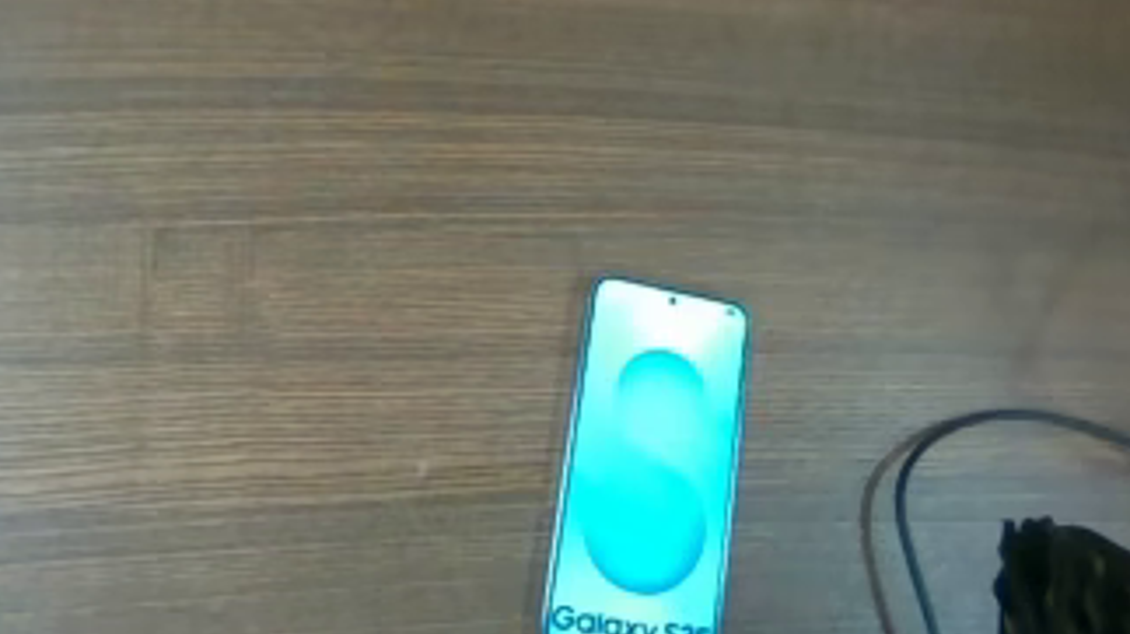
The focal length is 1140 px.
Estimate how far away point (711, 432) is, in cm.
45.9
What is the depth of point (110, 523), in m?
0.401
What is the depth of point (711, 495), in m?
0.452
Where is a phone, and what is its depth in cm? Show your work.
Pixel: (652, 453)
Endpoints: (563, 462), (733, 486)
Apparent size = √((733 − 563)² + (486 − 462)²) = 172 px
Real size ≈ 7.1 cm
Distance = focal length × real size ÷ apparent size = 1140 × 7.1 ÷ 172 = 47.1 cm
